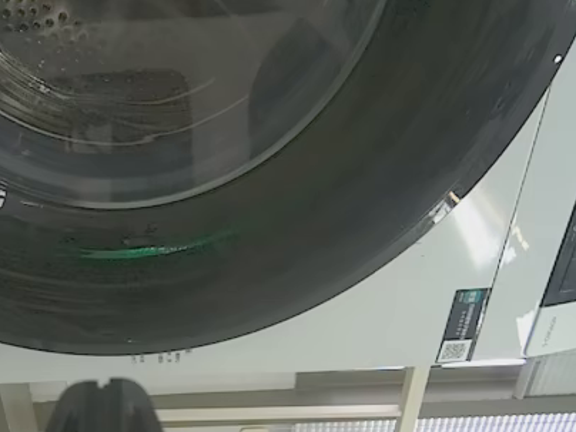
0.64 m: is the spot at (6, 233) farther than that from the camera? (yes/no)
No

